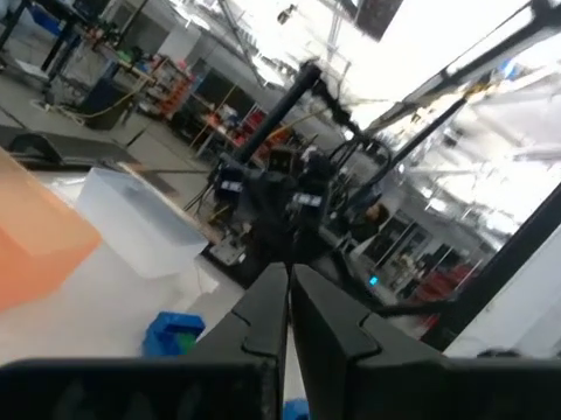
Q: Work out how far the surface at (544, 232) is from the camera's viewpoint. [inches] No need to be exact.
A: roughly 25 in
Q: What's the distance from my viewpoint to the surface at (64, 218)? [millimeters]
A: roughly 395 mm
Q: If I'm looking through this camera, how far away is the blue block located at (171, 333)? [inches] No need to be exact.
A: roughly 15 in
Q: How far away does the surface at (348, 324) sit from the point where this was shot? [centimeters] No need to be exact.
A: roughly 7 cm
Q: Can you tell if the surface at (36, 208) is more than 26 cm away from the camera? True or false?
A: true
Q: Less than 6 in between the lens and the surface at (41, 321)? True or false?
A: false
